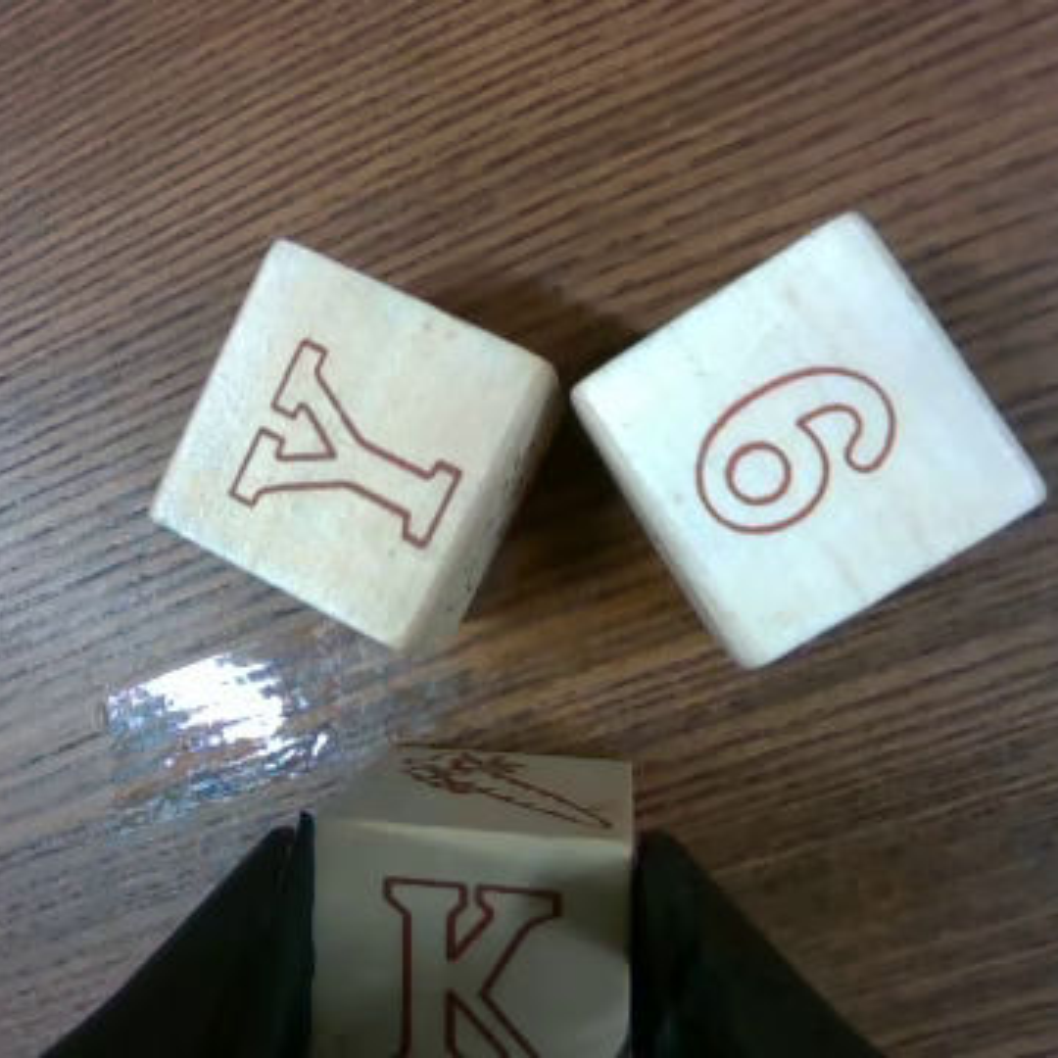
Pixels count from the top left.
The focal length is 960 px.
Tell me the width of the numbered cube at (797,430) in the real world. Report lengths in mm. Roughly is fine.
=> 30 mm
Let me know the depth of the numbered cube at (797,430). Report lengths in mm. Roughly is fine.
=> 82 mm
